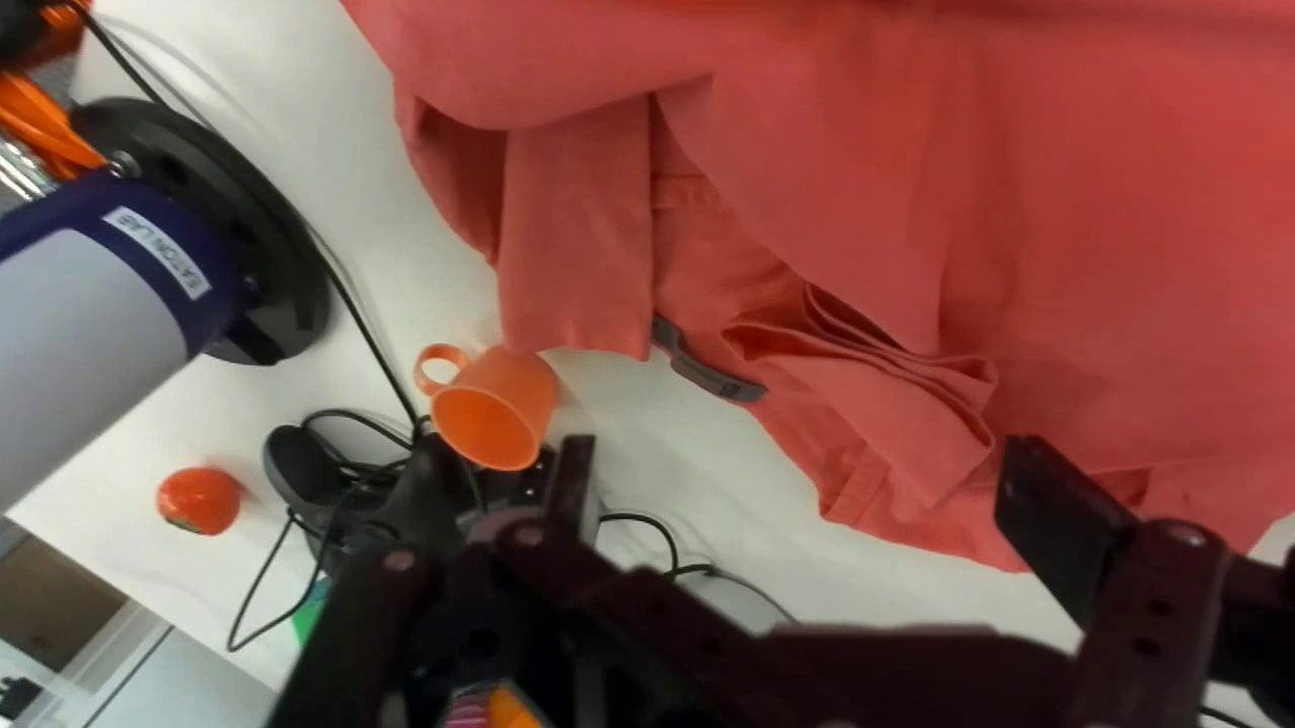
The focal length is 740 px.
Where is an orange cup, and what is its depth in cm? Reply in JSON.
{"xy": [496, 403], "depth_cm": 36.0}
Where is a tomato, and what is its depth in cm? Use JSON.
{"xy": [198, 502], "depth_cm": 56.3}
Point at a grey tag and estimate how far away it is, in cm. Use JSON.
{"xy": [707, 375], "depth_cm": 32.7}
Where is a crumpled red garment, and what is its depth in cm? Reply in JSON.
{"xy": [809, 201], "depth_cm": 23.8}
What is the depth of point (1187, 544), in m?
0.112
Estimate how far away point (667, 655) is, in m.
0.083
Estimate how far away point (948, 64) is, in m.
0.216
